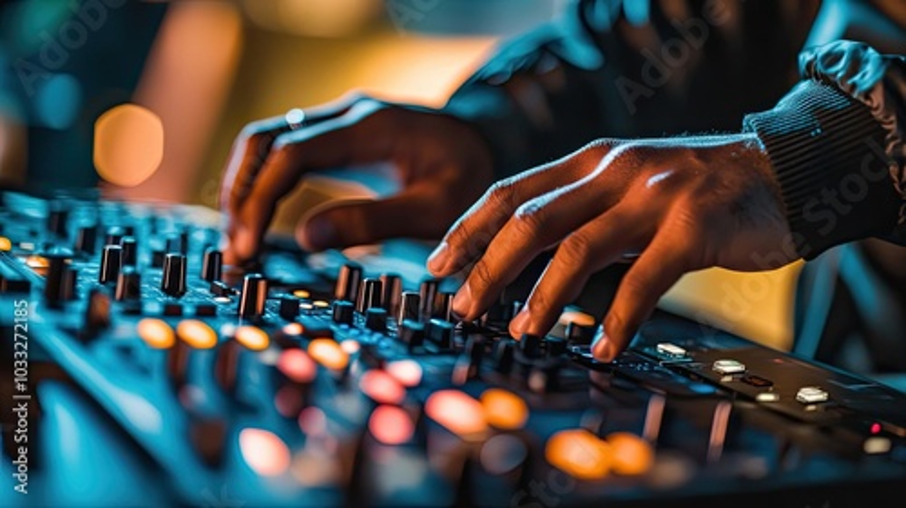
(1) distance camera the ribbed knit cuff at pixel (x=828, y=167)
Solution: It's roughly 0.739 metres from the lens.
